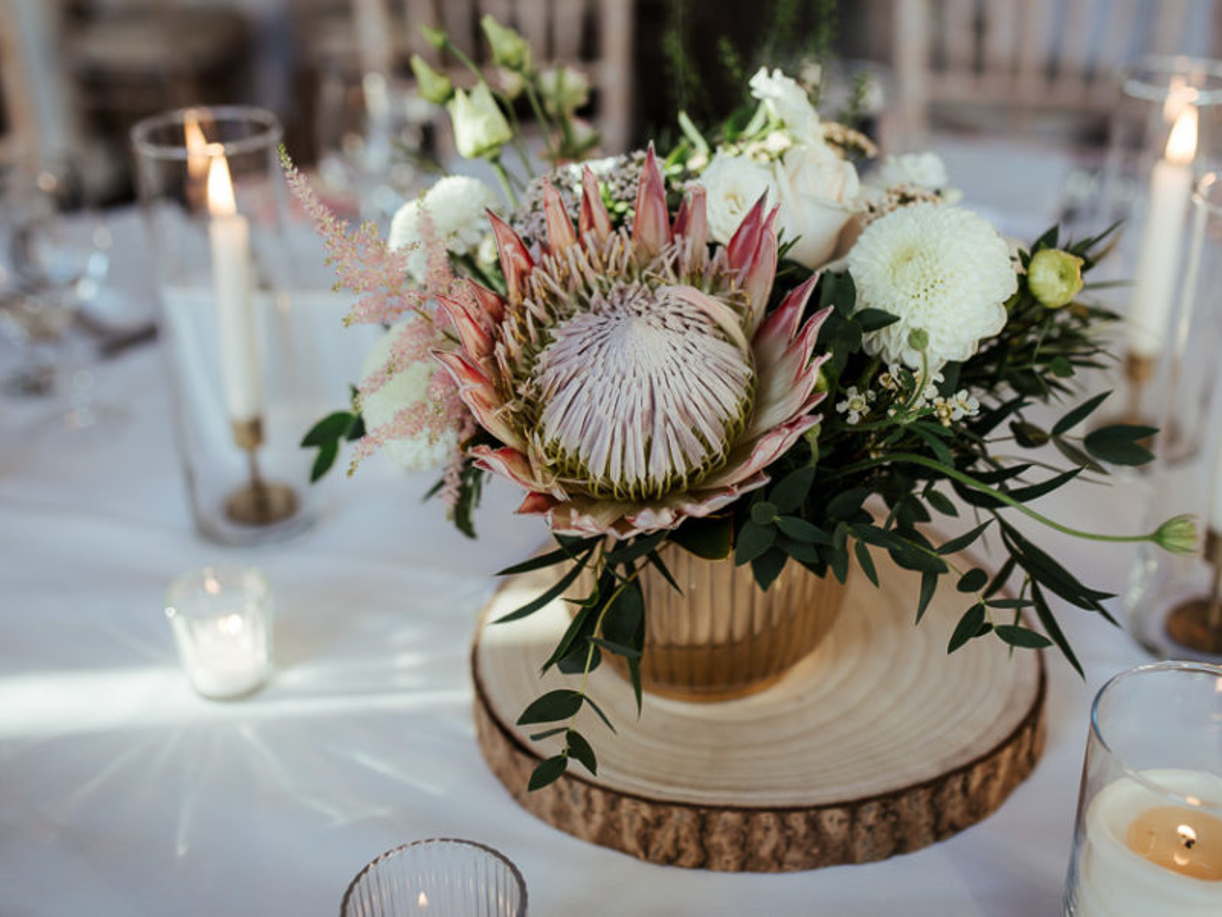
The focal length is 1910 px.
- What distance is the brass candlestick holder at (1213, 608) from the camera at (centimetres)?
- 111.3 cm
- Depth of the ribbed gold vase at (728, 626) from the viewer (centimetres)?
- 99.8 cm
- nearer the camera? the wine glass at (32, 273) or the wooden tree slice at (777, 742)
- the wooden tree slice
